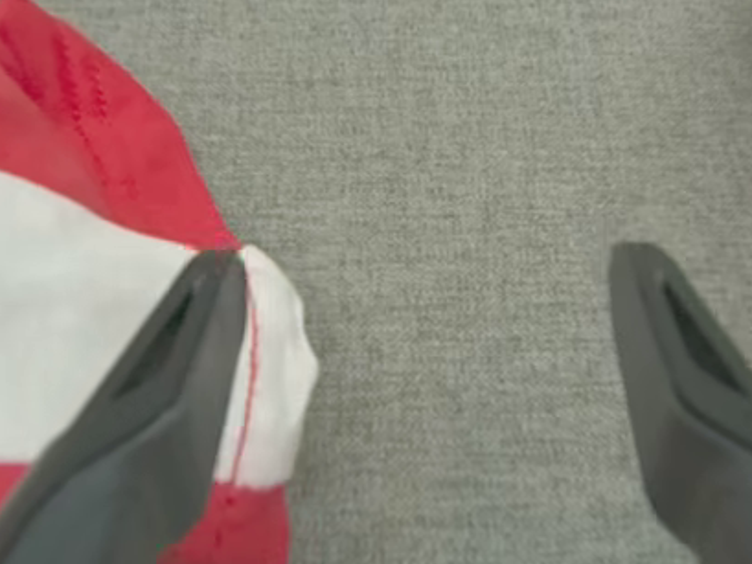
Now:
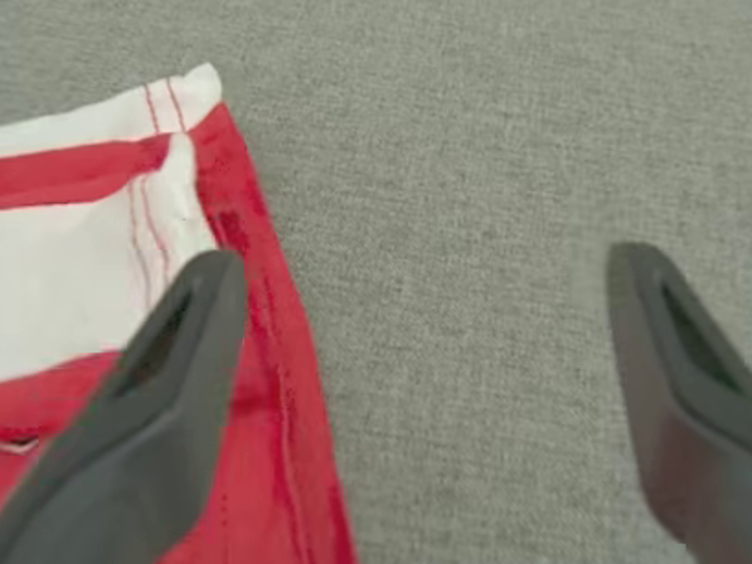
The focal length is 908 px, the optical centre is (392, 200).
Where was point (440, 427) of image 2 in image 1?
out of view
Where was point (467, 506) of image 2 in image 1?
out of view
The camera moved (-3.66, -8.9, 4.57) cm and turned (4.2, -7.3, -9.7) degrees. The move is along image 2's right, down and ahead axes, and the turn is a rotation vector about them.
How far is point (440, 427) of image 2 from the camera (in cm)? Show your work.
Match in image 1: out of view, so can't triangulate
Depth ≈ 16.5 cm
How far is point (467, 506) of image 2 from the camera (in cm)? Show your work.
Match in image 1: out of view, so can't triangulate
Depth ≈ 15.6 cm
